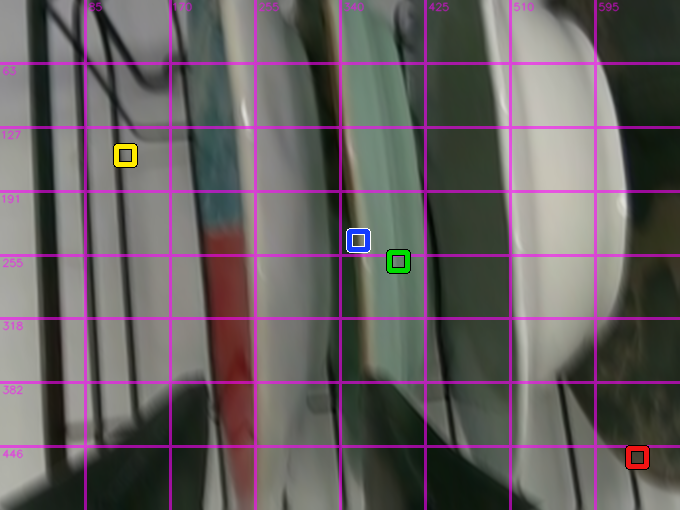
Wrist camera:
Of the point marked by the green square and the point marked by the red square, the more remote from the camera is the point marked by the red square.
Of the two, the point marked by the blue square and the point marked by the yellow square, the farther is the point marked by the yellow square.
